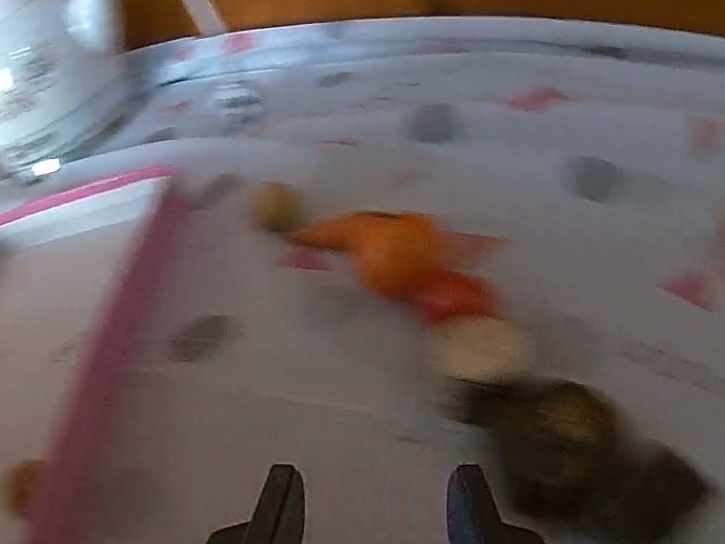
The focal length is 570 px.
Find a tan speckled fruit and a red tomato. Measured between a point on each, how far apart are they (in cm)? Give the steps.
Tan speckled fruit: at (276, 202), depth ≈ 28.3 cm
Red tomato: at (450, 294), depth ≈ 21.6 cm
Difference across the image ≈ 9.4 cm
Depth difference = 28.3 − 21.6 = 6.7 cm
Total distance = √(difference across the image² + depth difference²) = √(9.4² + 6.7²) = 11.5 cm
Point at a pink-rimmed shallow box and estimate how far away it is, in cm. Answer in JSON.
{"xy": [14, 348], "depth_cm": 27.0}
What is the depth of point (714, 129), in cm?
26.2
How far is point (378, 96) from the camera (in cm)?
37.7
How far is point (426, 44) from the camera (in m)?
0.413
